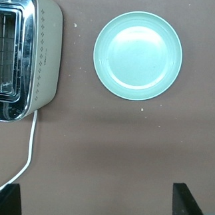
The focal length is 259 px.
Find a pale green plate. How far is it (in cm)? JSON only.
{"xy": [98, 56], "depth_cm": 59.4}
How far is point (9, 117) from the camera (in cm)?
45.4
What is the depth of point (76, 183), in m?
0.663
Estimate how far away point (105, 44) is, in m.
0.595
